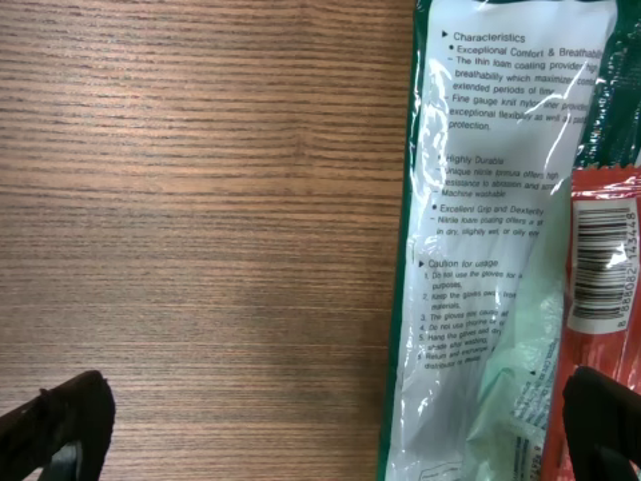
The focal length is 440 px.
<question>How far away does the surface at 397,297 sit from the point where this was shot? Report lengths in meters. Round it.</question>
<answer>About 0.14 m</answer>
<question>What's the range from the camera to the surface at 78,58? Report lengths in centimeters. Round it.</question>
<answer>About 13 cm</answer>
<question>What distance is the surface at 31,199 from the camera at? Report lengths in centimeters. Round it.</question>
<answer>About 14 cm</answer>
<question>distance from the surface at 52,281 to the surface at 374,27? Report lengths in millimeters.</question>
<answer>About 135 mm</answer>
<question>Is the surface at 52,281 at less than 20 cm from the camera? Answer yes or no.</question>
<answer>Yes</answer>
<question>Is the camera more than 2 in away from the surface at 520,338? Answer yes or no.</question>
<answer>Yes</answer>
